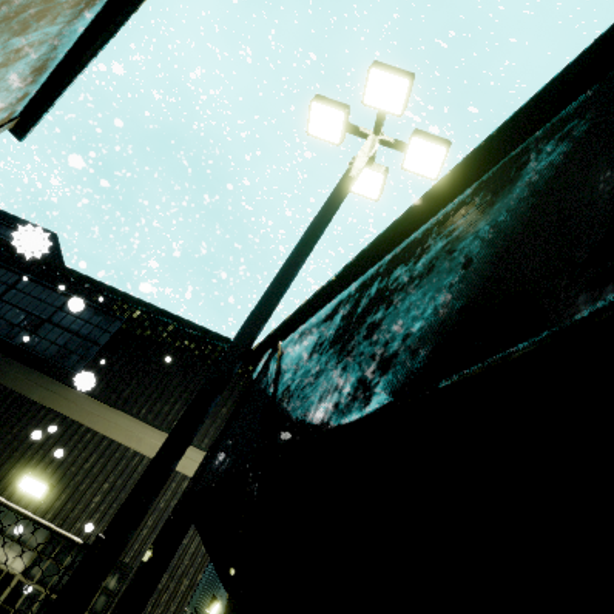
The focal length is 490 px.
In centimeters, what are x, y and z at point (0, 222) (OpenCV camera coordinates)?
(-970, -275, 1627)

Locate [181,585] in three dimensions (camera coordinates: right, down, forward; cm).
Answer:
(-188, 424, 817)

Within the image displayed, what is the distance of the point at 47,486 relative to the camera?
867 cm

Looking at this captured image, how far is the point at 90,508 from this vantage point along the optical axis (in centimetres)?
870

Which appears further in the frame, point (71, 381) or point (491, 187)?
point (71, 381)

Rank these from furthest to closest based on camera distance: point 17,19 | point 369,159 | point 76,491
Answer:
1. point 76,491
2. point 369,159
3. point 17,19

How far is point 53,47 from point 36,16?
49 cm

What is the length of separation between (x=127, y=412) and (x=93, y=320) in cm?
248

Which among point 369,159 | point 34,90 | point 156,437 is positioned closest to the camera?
point 34,90

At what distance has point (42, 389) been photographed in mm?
9814

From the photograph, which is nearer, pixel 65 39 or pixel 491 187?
pixel 491 187

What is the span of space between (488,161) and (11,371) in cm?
1044

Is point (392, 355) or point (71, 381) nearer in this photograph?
point (392, 355)

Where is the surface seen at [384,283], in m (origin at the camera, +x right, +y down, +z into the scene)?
(0.35, -0.11, 2.13)

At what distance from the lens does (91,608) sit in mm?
8041

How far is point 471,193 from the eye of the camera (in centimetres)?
186

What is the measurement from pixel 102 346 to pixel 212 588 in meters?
5.11

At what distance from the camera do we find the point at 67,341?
1062 cm

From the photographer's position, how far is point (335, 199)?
6.90m

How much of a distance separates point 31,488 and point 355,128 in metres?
7.94

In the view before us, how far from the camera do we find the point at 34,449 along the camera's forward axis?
9.17 m

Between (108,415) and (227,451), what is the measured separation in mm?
7687

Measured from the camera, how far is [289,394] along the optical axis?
2.37 m
